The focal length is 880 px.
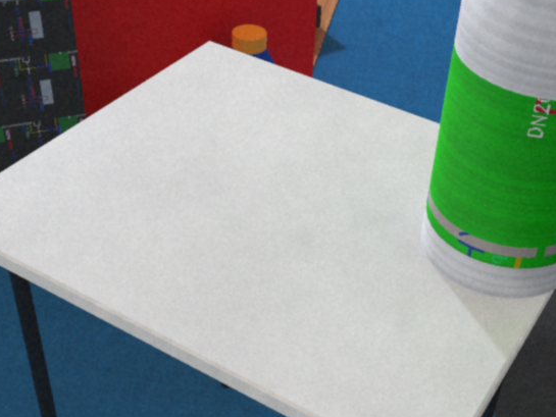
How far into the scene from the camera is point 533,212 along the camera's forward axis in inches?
11.48

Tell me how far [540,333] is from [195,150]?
4.773ft

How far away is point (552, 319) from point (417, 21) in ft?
3.021

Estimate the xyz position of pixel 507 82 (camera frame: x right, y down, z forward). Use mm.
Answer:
(70, -39, 267)

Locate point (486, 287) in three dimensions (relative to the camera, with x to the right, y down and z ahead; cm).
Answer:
(7.6, 2.9, 31.6)

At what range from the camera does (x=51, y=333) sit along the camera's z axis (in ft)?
2.049

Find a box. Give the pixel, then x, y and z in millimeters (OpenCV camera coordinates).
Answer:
[12, 52], at (-176, -104, 599)

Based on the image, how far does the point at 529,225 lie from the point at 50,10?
0.401 metres

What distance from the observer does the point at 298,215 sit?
1.151 ft

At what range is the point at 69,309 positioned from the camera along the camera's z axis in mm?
644

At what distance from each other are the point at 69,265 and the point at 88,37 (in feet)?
1.494

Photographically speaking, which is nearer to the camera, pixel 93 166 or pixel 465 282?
pixel 465 282

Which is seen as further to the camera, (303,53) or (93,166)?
(303,53)

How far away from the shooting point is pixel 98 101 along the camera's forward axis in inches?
30.78

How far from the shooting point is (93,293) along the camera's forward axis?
0.314 m

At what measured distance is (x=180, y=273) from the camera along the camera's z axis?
32.3 cm

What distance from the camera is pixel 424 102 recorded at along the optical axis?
88.5 centimetres
